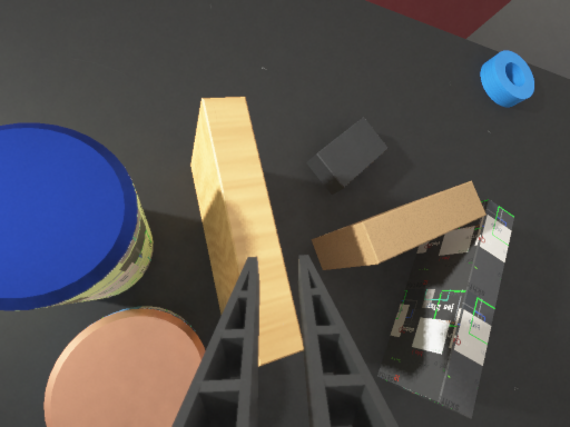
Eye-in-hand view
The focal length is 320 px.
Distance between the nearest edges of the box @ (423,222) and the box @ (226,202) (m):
0.06 metres
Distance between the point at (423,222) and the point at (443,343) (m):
0.09 metres
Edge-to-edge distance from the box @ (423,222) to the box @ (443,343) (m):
0.01 metres
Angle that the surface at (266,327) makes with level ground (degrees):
0 deg
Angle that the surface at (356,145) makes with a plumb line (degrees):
90 deg
